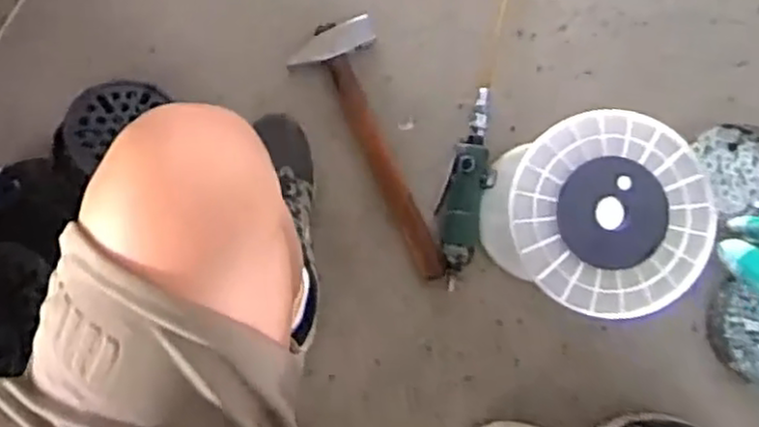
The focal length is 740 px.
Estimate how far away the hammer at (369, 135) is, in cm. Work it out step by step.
Opposite edges: (346, 19), (426, 280)
Actual span across the line of sight: about 33.8 cm
Span in pixels = sqrt((426 - 346)^2 + (280 - 19)^2) = 273 px
Depth = focal length * actual span / span in pixels = 740 * 33.8 / 273 = 91.6 cm
